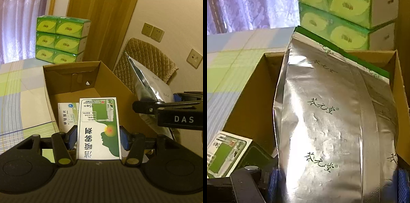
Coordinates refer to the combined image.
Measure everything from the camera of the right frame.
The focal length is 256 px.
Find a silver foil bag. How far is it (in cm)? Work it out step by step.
Position in the image: (335, 129)
Edge pixels: (278, 134), (396, 133)
Size in pixels = sqrt((396 - 278)**2 + (134 - 133)**2) = 118 px
Actual size ~ 5.5 cm
Depth = focal length * actual size / size in pixels = 256 * 5.5 / 118 = 11.9 cm
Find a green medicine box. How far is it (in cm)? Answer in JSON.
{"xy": [227, 154], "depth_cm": 18.0}
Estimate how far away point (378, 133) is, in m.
0.11
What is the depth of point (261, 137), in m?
0.38
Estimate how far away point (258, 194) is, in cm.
7.6
